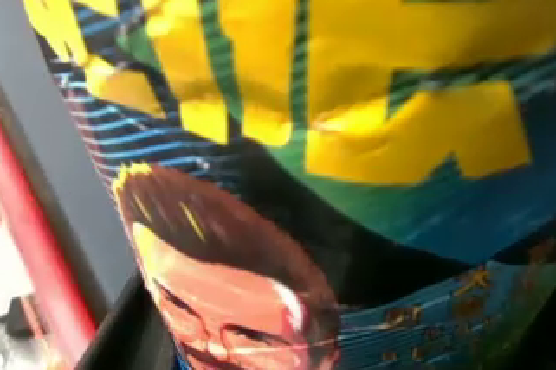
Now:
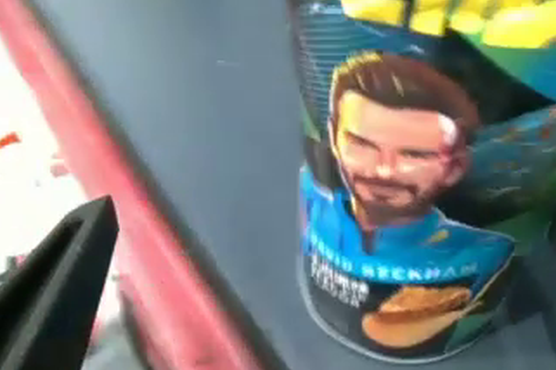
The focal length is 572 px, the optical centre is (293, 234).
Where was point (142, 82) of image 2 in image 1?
[85, 169]
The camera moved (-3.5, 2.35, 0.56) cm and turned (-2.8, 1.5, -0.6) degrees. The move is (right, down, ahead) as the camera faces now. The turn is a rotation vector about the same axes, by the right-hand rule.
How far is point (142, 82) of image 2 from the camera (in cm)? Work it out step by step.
Same point in image 1: (85, 169)
Lens distortion: small
With the camera's turn undone = (85, 169) rotated by (2.8, -1.5, 0.6) degrees = (67, 137)
Disparity in x = 67 - 142 = -75 px
Pixels from centre = 67 - 293 = -226 px
Depth = (focal length * move right - pixels from centre * move ahead) / disparity = (572 * (-3.5) - (-226) * 0.56) / (-75) = (-2002 - (-126.56)) / (-75) = -1875.44 / (-75) = 25.0 cm
